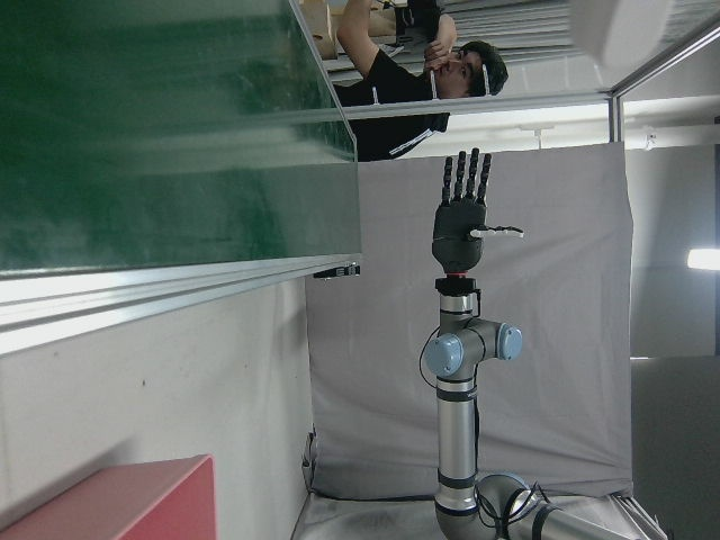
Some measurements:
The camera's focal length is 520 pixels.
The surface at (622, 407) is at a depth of 1.49 m.
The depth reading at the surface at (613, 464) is 1.49 m.
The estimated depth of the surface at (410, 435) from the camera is 1.54 m.
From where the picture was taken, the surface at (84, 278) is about 0.16 m away.
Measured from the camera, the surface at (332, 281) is 1.53 m away.
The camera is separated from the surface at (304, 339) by 1.48 m.
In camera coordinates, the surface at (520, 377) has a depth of 1.50 m.
